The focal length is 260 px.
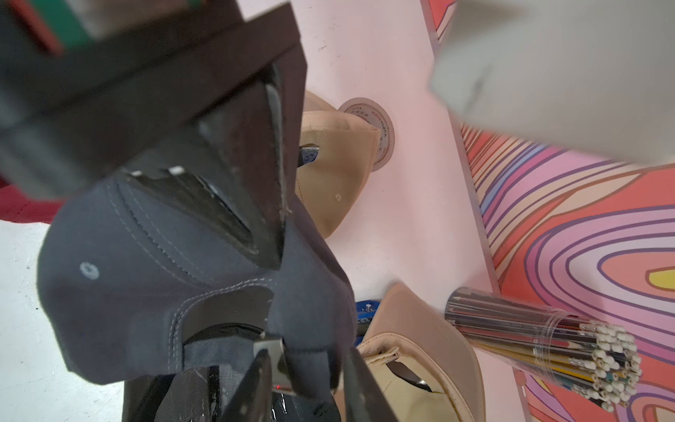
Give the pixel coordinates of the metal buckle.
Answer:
[271, 351]

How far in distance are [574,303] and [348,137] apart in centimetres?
42.0

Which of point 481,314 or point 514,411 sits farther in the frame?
point 514,411

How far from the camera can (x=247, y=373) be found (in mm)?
76

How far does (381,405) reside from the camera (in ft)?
0.211

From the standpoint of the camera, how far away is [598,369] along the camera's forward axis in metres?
0.294

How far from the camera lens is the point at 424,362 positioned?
0.366m

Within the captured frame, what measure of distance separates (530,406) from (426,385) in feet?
1.017

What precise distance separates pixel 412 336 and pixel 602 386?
183 millimetres

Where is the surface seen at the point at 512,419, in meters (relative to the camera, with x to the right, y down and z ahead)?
(0.311, 0.350, 0.507)

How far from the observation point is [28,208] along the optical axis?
176 mm

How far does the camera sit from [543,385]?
50.9 centimetres

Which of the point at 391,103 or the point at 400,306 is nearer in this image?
the point at 400,306

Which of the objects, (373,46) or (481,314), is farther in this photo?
(373,46)

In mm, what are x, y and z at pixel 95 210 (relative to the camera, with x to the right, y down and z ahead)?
(-104, 0, 102)

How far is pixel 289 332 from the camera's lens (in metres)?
0.104

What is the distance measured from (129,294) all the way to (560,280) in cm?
55.9

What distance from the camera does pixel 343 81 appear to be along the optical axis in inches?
16.38
